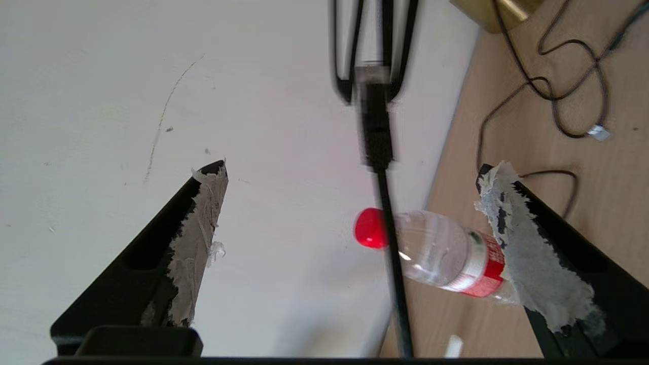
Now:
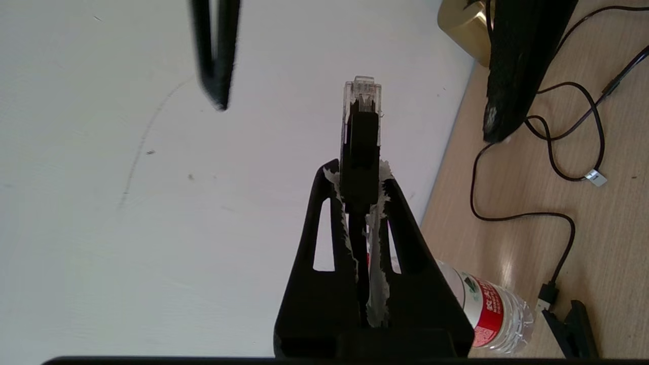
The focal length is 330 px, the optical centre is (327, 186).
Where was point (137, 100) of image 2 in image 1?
[155, 81]
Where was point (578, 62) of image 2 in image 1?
[582, 20]
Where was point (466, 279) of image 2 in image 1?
[471, 232]
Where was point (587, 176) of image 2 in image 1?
[590, 132]
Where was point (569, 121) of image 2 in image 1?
[573, 80]
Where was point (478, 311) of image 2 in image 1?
[482, 261]
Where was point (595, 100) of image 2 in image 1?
[597, 56]
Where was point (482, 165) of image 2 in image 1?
[488, 130]
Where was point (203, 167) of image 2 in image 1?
[219, 142]
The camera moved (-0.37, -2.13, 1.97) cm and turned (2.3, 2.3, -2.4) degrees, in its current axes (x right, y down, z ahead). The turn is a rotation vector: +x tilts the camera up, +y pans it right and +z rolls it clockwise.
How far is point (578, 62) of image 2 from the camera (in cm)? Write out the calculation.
In image 1: (582, 20)
Lens distortion: small
With the camera's turn undone = (582, 20) rotated by (-2.3, -2.3, 2.4) degrees = (563, 51)
Disparity in x = 563 - 578 = -15 px
Pixels from centre = 563 - 327 = 236 px
Depth = (focal length * move right - pixels from centre * move ahead) / disparity = (330 * (-0.37) - 236 * 1.97) / (-15) = (-122.1 - 464.92) / (-15) = -587.02 / (-15) = 39.1 cm
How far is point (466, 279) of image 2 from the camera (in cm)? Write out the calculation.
In image 1: (471, 232)
Lens distortion: small
With the camera's turn undone = (471, 232) rotated by (-2.3, -2.3, 2.4) degrees = (454, 250)
Disparity in y = 250 - 279 = -29 px
Pixels from centre = 250 - 186 = 64 px
Depth = (focal length * move down - pixels from centre * move ahead) / disparity = (330 * (-2.13) - 64 * 1.97) / (-29) = (-702.9 - 126.08) / (-29) = -828.98 / (-29) = 28.6 cm
